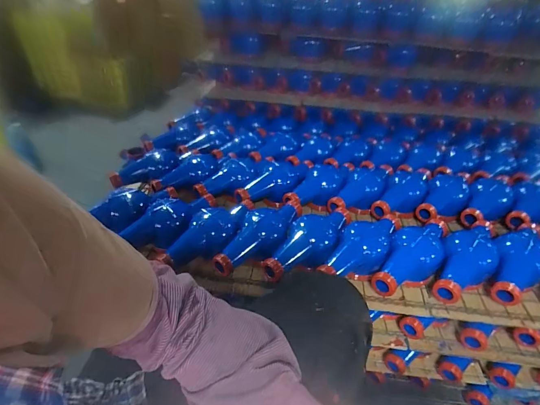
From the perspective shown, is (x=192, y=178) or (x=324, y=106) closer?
(x=192, y=178)

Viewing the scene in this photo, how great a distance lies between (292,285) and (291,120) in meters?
0.724

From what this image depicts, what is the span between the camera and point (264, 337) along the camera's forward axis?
0.321 m

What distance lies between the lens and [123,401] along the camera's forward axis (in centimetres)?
35.5

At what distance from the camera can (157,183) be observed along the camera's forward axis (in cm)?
70.6

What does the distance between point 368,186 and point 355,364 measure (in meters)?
0.431

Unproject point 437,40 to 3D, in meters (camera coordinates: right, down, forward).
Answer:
(0.455, -0.442, 0.873)

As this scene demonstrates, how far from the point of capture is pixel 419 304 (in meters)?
0.555

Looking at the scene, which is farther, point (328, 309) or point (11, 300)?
point (328, 309)

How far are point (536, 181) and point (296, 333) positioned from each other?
0.719 meters

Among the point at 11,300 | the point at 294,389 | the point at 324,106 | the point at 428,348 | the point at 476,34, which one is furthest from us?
the point at 324,106

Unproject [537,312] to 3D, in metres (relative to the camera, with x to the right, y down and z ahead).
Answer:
(0.459, 0.189, 0.550)

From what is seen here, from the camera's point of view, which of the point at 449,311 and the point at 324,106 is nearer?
the point at 449,311

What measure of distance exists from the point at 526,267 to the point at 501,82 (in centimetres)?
66.2

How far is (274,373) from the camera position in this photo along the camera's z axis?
298 millimetres

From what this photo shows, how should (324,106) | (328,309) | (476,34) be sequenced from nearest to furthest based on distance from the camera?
(328,309) → (476,34) → (324,106)

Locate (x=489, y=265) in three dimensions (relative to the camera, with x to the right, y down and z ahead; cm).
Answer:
(37.4, 10.8, 54.6)

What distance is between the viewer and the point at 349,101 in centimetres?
105.4

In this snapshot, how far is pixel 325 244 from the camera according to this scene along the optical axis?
578 mm

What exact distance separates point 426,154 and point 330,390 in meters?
0.681

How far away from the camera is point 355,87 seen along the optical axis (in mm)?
1024

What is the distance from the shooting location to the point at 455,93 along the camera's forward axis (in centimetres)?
95.6

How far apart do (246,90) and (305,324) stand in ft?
2.981
